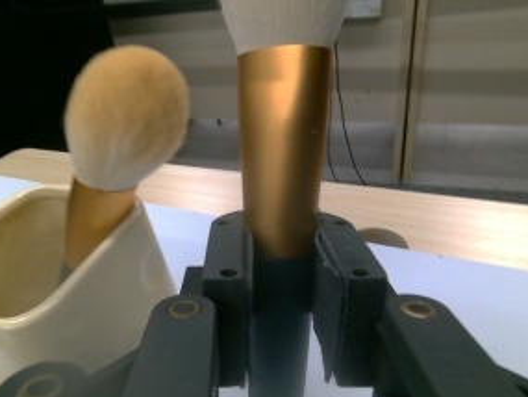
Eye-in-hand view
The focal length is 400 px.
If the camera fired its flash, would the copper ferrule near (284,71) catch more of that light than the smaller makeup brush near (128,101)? yes
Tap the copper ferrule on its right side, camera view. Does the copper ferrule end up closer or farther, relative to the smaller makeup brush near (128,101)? closer
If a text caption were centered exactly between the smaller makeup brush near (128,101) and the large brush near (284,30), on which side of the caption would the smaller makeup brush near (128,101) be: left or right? left
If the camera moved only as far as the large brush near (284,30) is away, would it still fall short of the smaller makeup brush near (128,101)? yes
